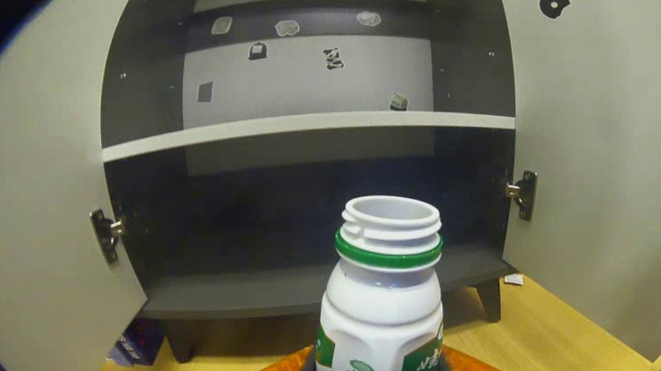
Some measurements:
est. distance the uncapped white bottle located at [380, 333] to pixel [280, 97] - 507 millimeters
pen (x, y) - no pen in view
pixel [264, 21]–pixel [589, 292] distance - 684 millimeters
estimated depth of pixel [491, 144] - 333 millimeters
